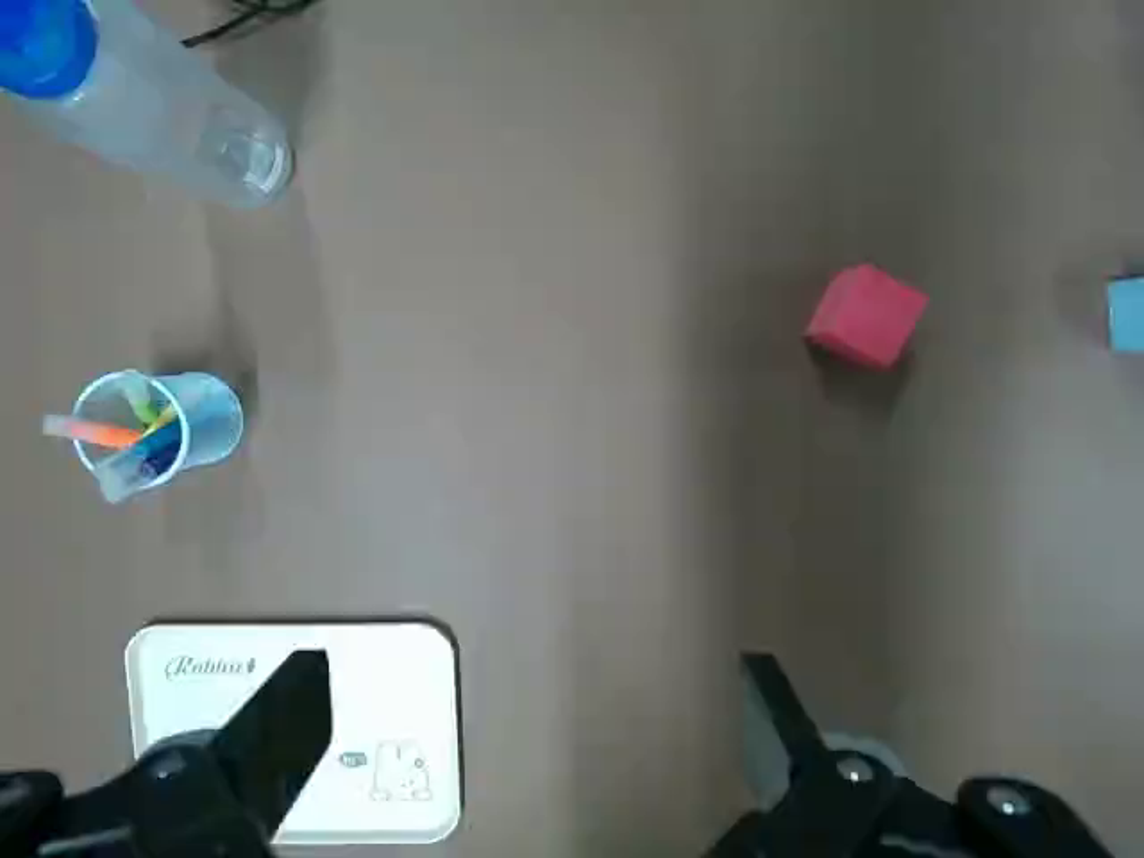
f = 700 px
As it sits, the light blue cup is 8.7 centimeters tall.
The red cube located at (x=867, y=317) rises 6.0 centimeters from the table.
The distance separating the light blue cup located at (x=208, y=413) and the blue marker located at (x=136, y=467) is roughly 6.7 centimeters.
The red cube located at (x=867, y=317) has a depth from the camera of 54.7 centimeters.
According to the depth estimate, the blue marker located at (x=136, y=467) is 52.1 centimeters from the camera.
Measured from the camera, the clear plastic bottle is 37.3 centimeters away.
